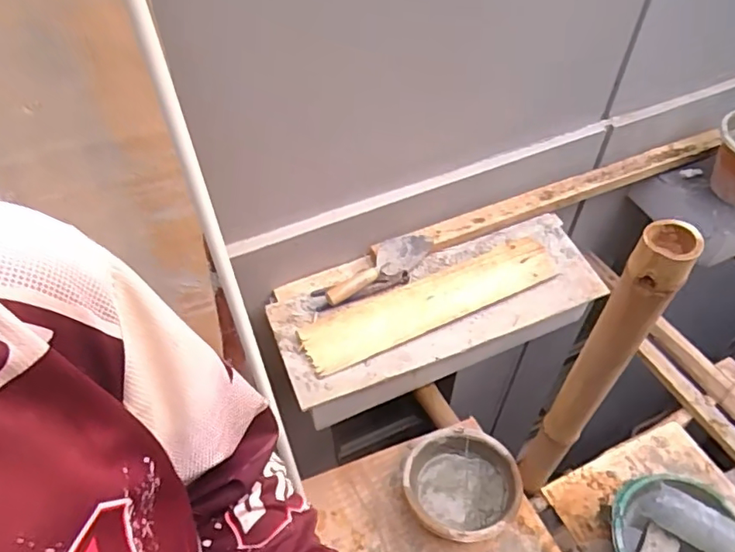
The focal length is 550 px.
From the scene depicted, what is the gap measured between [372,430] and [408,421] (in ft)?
0.52

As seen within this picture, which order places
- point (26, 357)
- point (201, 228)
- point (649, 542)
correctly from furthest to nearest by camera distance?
point (649, 542) > point (201, 228) > point (26, 357)

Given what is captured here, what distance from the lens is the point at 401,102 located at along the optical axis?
96.8 centimetres

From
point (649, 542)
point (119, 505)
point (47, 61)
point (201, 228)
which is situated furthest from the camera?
point (649, 542)

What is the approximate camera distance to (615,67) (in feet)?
4.11

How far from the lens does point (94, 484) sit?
0.23 metres

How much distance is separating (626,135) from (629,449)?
79.4 cm

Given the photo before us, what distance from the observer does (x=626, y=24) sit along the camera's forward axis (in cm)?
117.1

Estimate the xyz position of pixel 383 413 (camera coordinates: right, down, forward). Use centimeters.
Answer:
(6.8, 59.1, 238.0)

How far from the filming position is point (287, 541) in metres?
0.38

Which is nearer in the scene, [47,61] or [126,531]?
[126,531]

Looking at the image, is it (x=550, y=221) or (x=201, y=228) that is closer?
(x=201, y=228)

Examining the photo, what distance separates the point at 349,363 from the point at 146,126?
2.011 ft

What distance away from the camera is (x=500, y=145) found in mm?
1168

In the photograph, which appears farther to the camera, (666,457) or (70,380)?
(666,457)

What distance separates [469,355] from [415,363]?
139mm

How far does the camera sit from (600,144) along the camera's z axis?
54.30 inches

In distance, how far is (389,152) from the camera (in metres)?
1.22

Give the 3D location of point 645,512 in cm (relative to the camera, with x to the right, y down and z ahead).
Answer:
(59.0, 50.3, 117.6)

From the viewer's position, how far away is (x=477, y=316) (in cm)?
118.8

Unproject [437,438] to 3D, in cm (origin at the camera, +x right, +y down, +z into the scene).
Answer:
(16.6, 38.4, 131.1)

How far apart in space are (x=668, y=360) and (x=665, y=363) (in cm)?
2.6

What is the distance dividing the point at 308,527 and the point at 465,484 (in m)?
0.98
